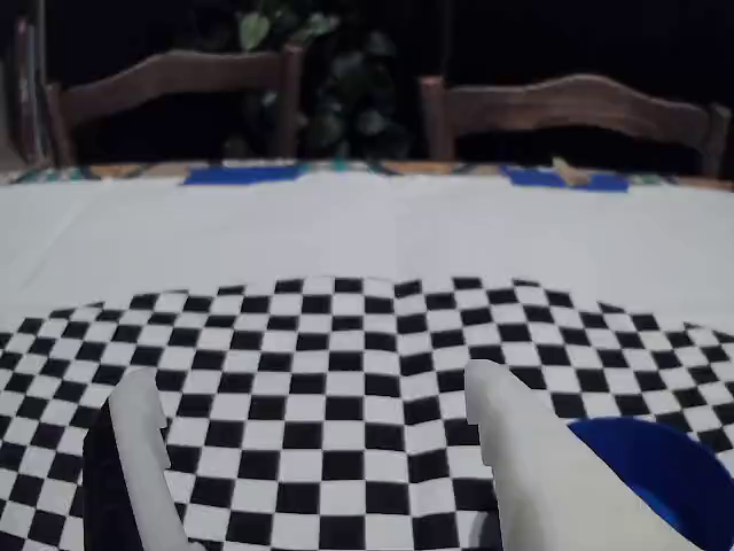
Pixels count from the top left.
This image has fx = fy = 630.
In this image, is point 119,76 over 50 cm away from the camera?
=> Yes.
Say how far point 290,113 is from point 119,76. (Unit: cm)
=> 25.7 cm.
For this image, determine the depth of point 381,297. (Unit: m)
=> 0.419 m.
